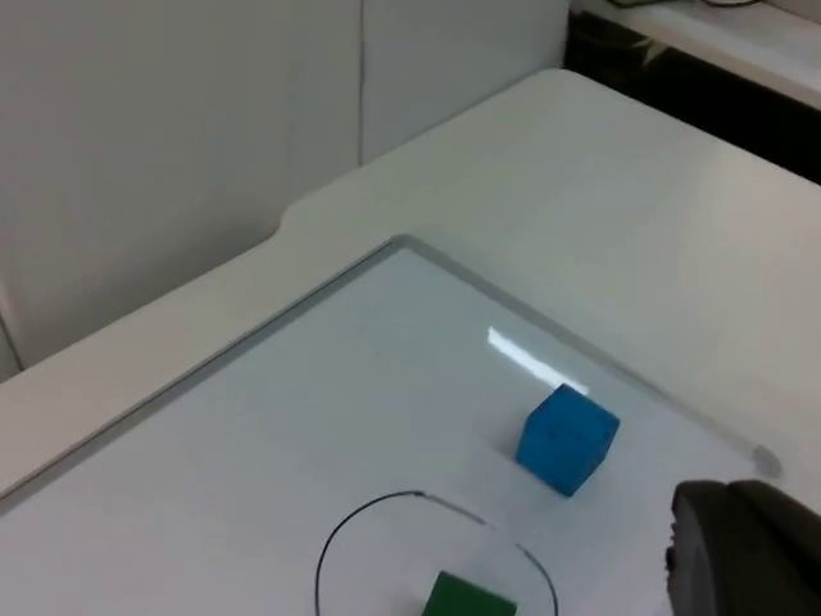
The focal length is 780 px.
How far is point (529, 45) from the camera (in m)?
1.022
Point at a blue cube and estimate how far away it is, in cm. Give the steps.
Location: (566, 439)
Endpoints: (537, 476), (593, 401)
Size in the image = sqrt((593 - 537)^2 + (476 - 401)^2) = 94 px
True size ≈ 6.9 cm
Distance from the camera = focal length * true size / size in the image = 780 * 6.9 / 94 = 57.3 cm
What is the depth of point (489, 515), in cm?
55.6
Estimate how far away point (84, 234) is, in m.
0.638
